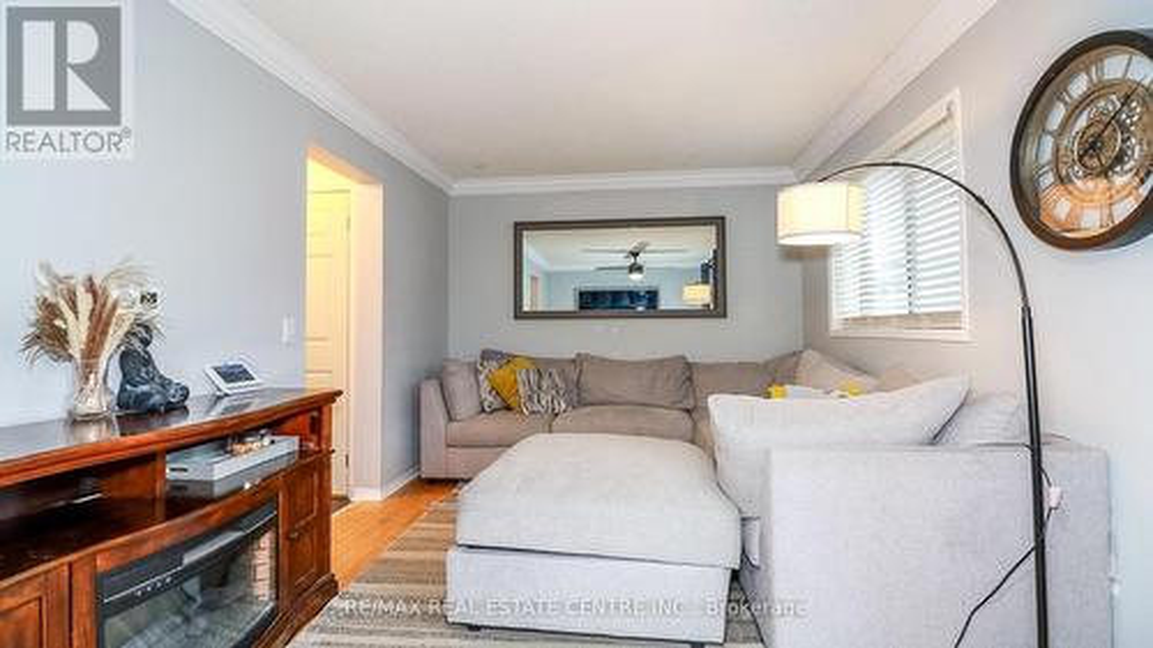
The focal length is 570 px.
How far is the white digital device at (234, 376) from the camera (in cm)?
218.8
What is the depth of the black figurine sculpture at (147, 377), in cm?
174.8
